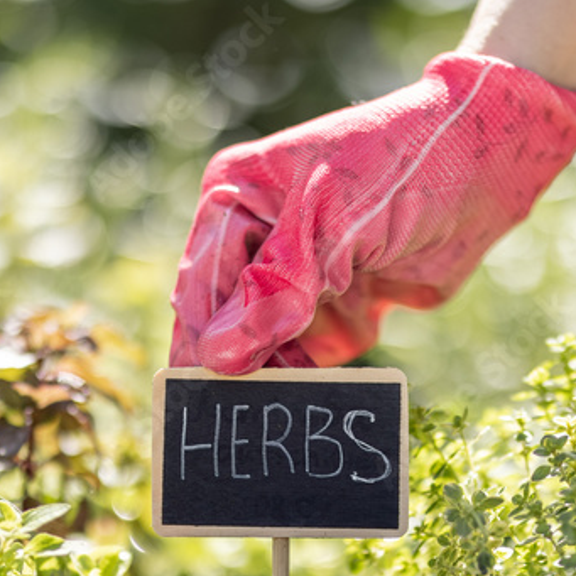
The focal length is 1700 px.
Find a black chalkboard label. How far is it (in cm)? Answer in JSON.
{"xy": [279, 453], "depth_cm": 55.5}
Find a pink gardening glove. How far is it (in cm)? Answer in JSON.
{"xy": [367, 213], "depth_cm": 54.5}
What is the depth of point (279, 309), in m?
0.55
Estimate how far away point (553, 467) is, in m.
0.55
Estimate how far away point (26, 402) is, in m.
0.67
